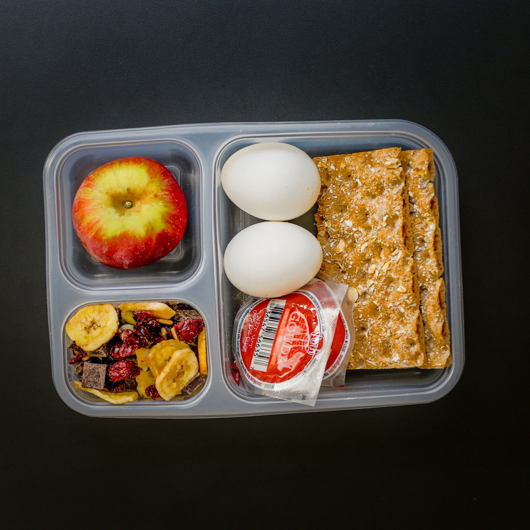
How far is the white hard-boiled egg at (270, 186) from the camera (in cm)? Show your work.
Opposite edges: (221, 181), (320, 181)
True size ≈ 5.5 cm
Size in pixels = 320 − 221 = 99 px
Focal length ≈ 770 px
Depth = focal length × true size / size in pixels = 770 × 5.5 / 99 = 42.8 cm
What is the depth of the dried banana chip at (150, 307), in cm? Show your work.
Opposite edges: (118, 307), (175, 311)
True size ≈ 3.3 cm
Size in pixels = √((175 − 118)² + (311 − 307)²) = 57 px
Depth = focal length × true size / size in pixels = 770 × 3.3 / 57 = 44.6 cm
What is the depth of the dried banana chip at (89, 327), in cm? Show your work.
Opposite edges: (71, 339), (114, 307)
True size ≈ 3.1 cm
Size in pixels = √((114 − 71)² + (339 − 307)²) = 54 px
Depth = focal length × true size / size in pixels = 770 × 3.1 / 54 = 44.2 cm
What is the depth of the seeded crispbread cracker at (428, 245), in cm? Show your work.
Opposite edges: (416, 149), (438, 368)
True size ≈ 12.5 cm
Size in pixels = √((438 − 416)² + (368 − 149)²) = 220 px
Depth = focal length × true size / size in pixels = 770 × 12.5 / 220 = 43.8 cm
